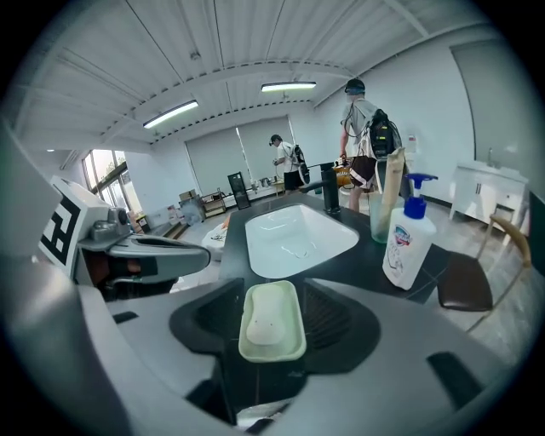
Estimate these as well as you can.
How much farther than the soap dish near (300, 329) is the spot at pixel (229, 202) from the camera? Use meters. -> 3.76
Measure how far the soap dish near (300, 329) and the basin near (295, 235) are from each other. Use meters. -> 0.47
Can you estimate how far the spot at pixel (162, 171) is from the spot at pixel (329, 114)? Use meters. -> 5.41
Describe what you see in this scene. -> A wide fisheye view shows a white sink set in a dark countertop, with a pale green dish holding a bar of soap in front and a white pump bottle to the right. Behind it, two people wearing backpacks and headgear stand in a bright room with white walls and ceiling lights. Chairs and a white cabinet are also in the room, and parts of the gripper frame the near edge of the view.
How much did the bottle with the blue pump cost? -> I can't tell from the photo what the bottle cost.
